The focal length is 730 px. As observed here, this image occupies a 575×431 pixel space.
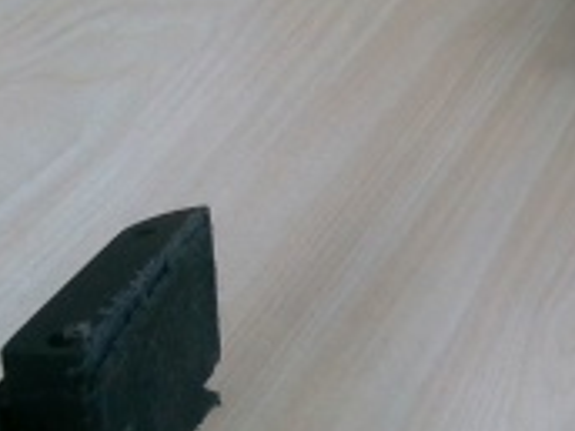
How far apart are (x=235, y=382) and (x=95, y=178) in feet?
0.24

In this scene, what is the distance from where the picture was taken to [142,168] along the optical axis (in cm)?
22.6

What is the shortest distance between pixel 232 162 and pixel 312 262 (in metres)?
0.04

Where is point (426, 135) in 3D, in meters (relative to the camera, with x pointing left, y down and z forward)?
(-0.050, -0.029, 0.255)

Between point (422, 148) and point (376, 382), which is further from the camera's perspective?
point (422, 148)

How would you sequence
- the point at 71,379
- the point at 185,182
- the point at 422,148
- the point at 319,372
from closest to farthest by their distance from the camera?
the point at 71,379 < the point at 319,372 < the point at 185,182 < the point at 422,148

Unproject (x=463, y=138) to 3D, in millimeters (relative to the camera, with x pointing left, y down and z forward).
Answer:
(-64, -28, 258)

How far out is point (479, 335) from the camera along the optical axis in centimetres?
22.1

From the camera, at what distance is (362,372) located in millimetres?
209

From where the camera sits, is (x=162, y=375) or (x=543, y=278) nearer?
(x=162, y=375)

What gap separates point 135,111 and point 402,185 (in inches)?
3.47

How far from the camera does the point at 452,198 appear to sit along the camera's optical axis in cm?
24.4

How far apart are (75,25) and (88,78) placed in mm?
22

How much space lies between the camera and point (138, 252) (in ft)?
0.28

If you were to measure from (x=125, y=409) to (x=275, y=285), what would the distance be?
14.1cm

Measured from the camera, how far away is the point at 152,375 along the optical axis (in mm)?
82

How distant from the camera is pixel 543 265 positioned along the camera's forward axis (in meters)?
0.24

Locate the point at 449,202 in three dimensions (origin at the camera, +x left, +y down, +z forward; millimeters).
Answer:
(-56, -5, 244)

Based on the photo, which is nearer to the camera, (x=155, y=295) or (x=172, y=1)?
(x=155, y=295)

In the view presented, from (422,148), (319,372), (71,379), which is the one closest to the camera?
(71,379)

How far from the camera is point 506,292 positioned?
9.09 inches

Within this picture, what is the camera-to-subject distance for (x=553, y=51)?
0.29m

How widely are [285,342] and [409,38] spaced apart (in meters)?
0.13
